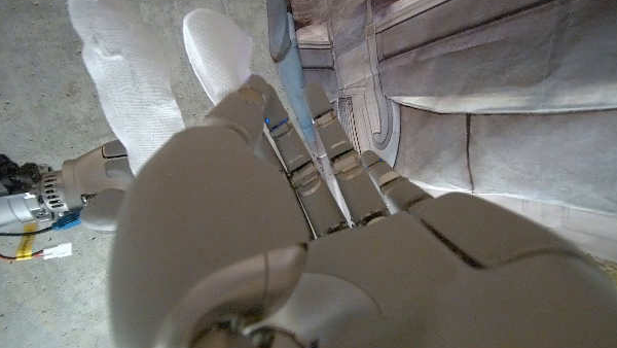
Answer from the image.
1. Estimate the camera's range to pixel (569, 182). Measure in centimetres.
34 centimetres
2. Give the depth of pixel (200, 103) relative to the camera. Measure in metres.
0.69 metres
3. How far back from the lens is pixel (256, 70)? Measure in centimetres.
77 centimetres
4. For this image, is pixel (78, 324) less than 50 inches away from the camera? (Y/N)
Y
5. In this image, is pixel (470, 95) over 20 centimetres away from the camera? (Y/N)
Y
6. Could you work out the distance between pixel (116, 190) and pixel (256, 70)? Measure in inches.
25 inches
